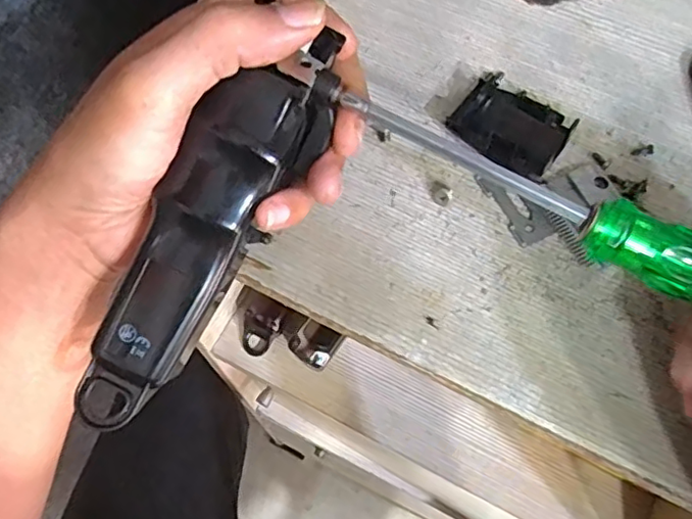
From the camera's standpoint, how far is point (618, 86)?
1.013 feet

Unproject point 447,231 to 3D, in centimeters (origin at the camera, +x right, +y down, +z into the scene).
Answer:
(4.6, -1.3, 28.1)

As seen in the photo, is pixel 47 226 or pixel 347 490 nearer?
pixel 47 226

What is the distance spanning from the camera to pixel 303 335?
1.681 ft

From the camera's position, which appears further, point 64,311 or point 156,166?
point 64,311

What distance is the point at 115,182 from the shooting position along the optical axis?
221 millimetres

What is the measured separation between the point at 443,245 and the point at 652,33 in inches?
6.42

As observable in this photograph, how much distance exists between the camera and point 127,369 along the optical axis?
0.812 ft

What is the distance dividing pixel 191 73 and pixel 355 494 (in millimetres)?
1002

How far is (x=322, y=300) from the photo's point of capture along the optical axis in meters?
0.27

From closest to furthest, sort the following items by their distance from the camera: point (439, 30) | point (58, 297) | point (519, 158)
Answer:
point (58, 297), point (519, 158), point (439, 30)

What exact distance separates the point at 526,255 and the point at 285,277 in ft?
0.35

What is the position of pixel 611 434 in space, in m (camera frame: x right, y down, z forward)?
(0.105, 0.069, 0.245)

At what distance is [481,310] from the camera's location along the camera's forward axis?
0.27m

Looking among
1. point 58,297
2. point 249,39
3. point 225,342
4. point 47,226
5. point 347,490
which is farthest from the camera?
point 347,490

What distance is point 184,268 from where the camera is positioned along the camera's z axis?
0.878 feet

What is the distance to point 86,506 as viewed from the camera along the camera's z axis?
59.5 centimetres

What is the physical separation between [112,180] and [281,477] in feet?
3.17

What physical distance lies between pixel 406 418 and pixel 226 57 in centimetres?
38.1

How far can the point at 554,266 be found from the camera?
27.3 centimetres

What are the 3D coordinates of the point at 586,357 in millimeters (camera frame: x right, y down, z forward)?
(99, 40, 257)

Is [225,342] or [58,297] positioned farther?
[225,342]

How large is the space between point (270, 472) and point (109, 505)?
0.52m
